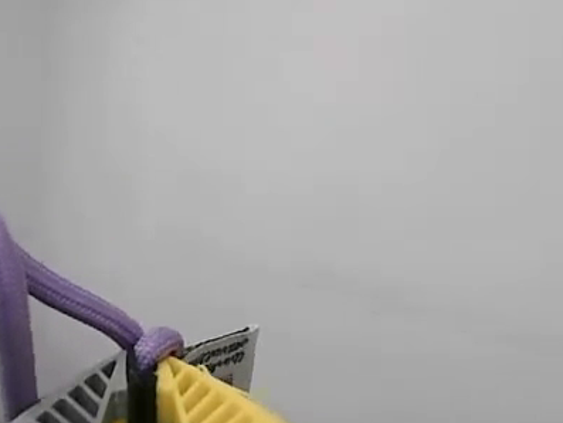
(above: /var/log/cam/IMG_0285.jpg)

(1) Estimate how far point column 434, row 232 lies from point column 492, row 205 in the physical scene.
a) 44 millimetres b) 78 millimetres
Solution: b) 78 millimetres
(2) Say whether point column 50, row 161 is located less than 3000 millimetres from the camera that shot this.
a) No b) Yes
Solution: b) Yes
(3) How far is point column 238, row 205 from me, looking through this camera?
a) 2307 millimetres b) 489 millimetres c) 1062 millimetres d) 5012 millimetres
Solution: c) 1062 millimetres
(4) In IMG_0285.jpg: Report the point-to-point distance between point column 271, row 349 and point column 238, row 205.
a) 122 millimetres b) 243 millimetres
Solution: b) 243 millimetres
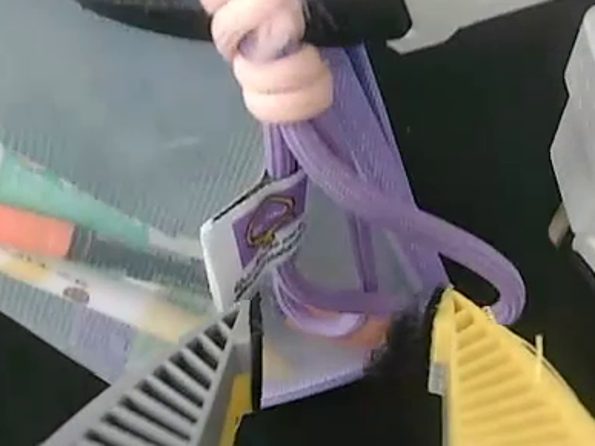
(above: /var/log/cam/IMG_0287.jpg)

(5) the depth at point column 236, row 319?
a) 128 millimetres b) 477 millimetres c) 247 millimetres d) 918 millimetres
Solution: a) 128 millimetres
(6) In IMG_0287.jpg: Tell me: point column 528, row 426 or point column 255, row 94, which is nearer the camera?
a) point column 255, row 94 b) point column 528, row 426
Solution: b) point column 528, row 426
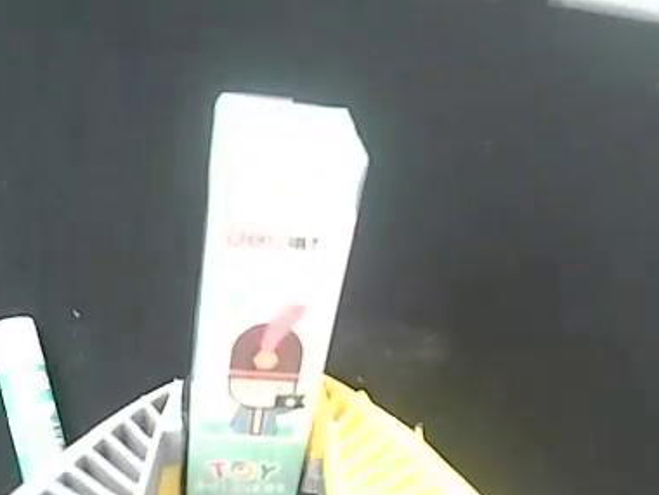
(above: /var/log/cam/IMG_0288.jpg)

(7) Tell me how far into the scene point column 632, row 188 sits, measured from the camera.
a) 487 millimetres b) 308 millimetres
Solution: a) 487 millimetres
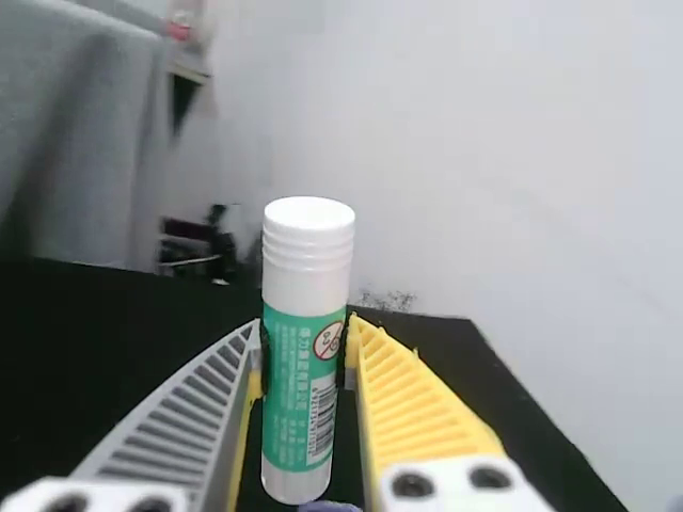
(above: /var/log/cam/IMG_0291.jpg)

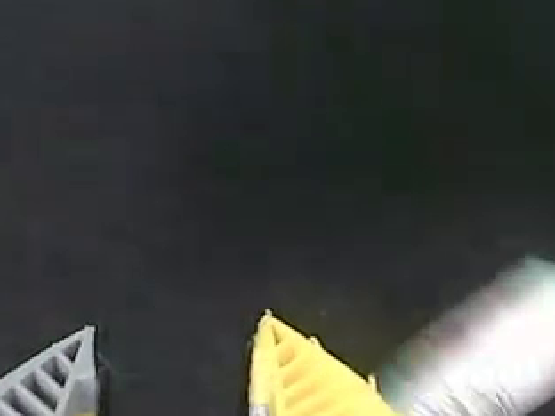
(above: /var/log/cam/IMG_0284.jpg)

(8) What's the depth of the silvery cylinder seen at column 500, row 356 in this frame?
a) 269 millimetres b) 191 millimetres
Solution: b) 191 millimetres
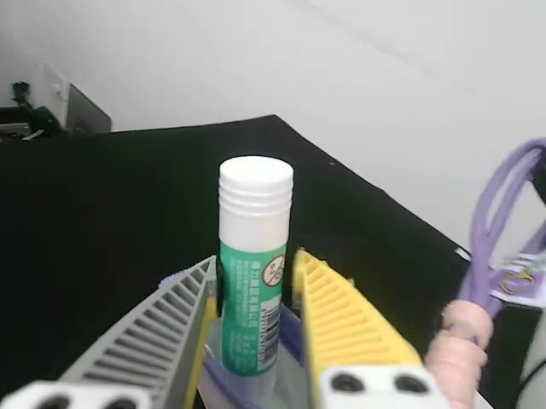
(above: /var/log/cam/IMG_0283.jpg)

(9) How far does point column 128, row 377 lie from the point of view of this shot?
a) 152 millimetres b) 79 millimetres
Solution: b) 79 millimetres
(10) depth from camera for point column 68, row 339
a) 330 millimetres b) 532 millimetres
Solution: a) 330 millimetres
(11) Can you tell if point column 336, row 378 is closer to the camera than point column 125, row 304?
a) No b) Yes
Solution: b) Yes
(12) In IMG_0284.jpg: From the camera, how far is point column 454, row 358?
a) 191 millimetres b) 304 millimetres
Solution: a) 191 millimetres
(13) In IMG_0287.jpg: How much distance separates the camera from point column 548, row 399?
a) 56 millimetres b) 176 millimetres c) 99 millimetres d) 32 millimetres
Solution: c) 99 millimetres
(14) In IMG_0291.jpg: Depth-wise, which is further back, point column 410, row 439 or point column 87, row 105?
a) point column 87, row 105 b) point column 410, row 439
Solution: a) point column 87, row 105
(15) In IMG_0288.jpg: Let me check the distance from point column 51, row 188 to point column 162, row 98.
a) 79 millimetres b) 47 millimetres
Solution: a) 79 millimetres
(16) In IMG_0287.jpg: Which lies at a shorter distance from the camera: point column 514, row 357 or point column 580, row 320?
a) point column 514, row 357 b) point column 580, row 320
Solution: a) point column 514, row 357
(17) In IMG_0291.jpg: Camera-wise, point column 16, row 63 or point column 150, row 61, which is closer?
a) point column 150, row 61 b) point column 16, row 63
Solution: b) point column 16, row 63
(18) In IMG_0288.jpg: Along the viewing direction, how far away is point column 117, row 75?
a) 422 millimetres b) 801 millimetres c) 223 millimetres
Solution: a) 422 millimetres
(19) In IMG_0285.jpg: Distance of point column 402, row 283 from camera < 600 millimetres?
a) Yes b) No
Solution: b) No
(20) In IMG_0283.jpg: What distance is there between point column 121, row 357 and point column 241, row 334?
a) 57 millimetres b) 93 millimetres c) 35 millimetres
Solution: a) 57 millimetres
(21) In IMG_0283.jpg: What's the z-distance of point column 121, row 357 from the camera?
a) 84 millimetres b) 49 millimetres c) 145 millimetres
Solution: a) 84 millimetres
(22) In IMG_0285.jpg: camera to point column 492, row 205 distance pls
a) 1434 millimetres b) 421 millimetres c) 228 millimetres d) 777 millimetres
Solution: d) 777 millimetres
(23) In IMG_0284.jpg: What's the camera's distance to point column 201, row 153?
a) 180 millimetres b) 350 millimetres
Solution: a) 180 millimetres
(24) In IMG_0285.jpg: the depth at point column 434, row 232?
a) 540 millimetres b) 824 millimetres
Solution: b) 824 millimetres
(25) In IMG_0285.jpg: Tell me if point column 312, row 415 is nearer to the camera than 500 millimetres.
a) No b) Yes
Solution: a) No
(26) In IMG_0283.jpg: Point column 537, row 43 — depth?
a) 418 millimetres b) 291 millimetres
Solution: a) 418 millimetres
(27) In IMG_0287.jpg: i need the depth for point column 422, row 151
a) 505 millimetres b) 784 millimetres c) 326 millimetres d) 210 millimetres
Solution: c) 326 millimetres
